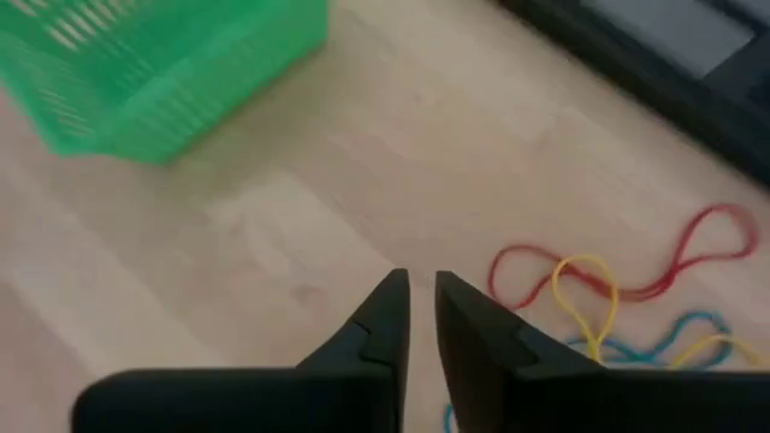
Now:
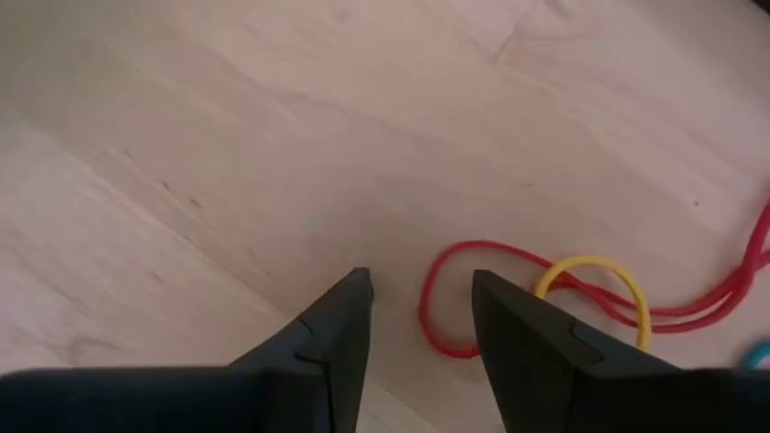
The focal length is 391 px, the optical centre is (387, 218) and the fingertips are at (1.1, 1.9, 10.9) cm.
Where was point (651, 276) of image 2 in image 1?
[621, 268]
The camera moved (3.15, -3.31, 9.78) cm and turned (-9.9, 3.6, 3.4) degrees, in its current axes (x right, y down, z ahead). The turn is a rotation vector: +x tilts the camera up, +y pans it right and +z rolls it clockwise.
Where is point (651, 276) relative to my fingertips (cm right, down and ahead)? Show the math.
Same point in image 1: (621, 268)
Lens distortion: small
Corrected for the turn = (621, 268) rotated by (9.9, -3.6, -3.4) degrees = (588, 187)
Parallax in y = 187 - 276 = -89 px
Pixels from centre = 187 - 218 = -31 px
Depth = (focal length * move down - pixels from centre * move ahead) / parallax = (391 * (-3.31) - (-31) * 9.78) / (-89) = (-1294.21 - (-303.18)) / (-89) = -991.03 / (-89) = 11.1 cm
Right of the camera = (x - centre x) * depth / focal length = (651 - 387) * 11.1 / 391 = 7.5 cm
Down from the camera = (y - centre y) * depth / focal length = (276 - 218) * 11.1 / 391 = 1.6 cm
Offset = (right, down, depth) - fingertips = (7.5, 1.6, 11.1) - (1.1, 1.9, 10.9) = (6.4, -0.3, 0.2) cm
Would closing now pinch that exact spot? no
